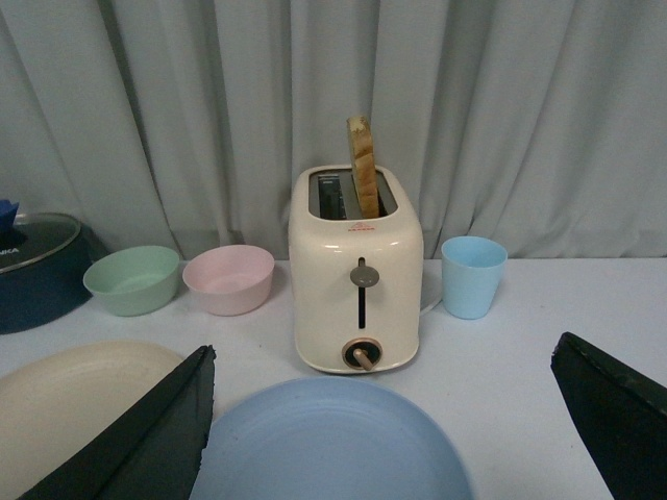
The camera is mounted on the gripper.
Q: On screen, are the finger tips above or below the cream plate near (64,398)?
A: above
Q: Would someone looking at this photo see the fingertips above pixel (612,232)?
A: no
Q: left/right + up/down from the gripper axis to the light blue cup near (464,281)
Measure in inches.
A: 5.5 right, 7.7 down
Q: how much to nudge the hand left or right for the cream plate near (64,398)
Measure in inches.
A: 10.8 left
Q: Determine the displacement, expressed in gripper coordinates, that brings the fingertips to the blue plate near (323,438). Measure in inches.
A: 0.7 left, 9.9 down, 6.2 forward
